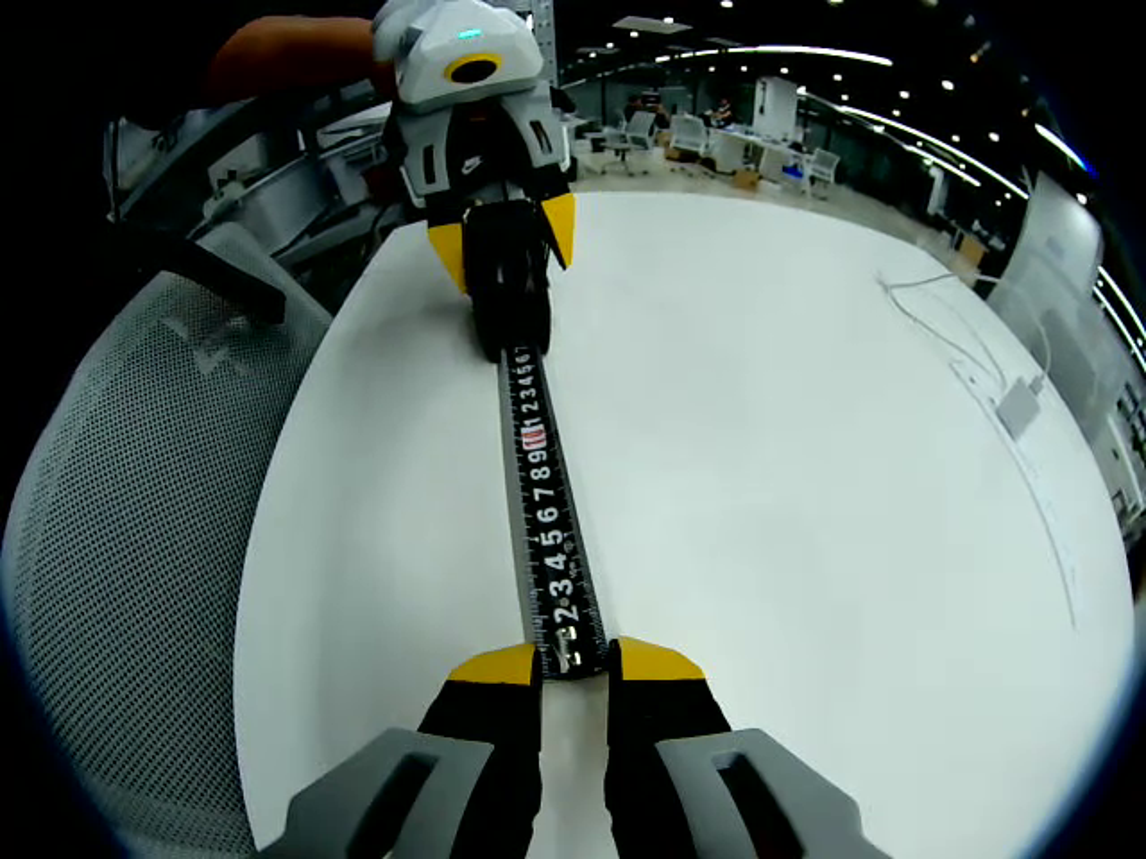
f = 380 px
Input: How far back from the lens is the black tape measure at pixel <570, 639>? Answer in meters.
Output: The depth is 0.112 meters.
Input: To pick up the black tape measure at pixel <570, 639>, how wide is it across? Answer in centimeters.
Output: roughly 2.1 centimeters
